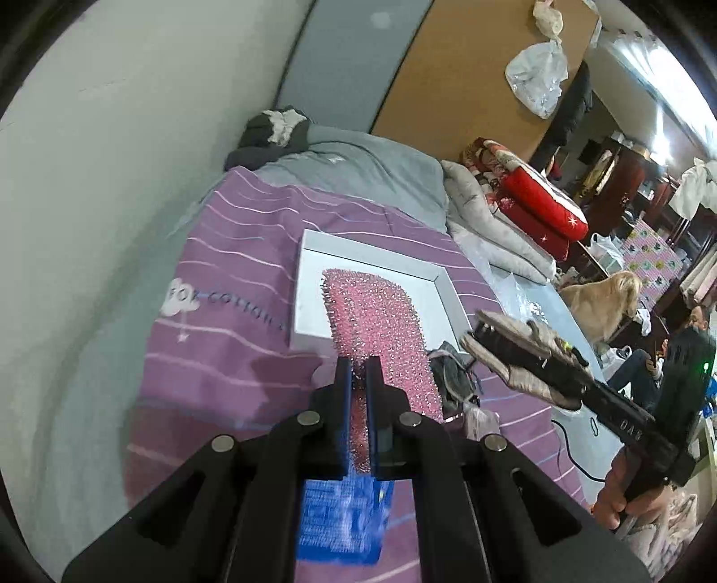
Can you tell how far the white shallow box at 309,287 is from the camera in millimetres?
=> 360 mm
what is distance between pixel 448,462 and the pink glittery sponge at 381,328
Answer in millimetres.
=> 102 mm
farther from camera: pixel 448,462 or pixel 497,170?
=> pixel 497,170
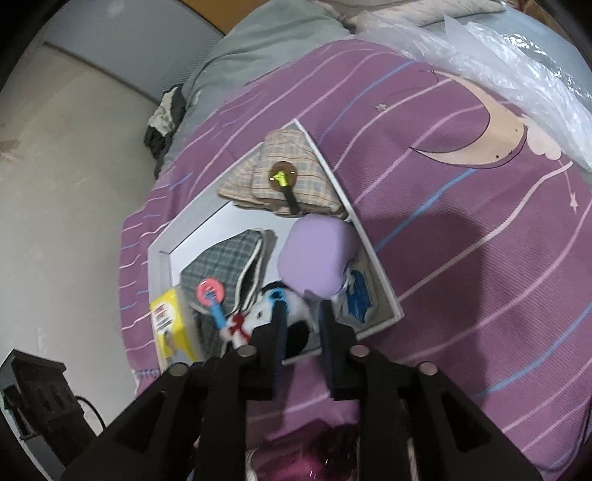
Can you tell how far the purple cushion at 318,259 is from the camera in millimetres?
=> 158 mm
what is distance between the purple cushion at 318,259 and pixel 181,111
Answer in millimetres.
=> 754 mm
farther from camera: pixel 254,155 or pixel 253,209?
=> pixel 253,209
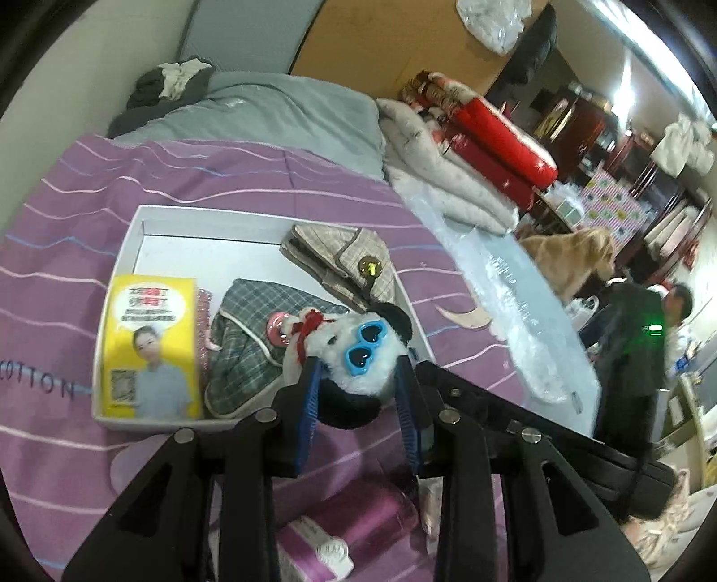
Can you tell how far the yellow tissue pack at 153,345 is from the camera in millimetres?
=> 139 mm
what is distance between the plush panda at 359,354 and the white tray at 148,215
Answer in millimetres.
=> 244 mm
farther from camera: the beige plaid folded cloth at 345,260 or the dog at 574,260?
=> the dog
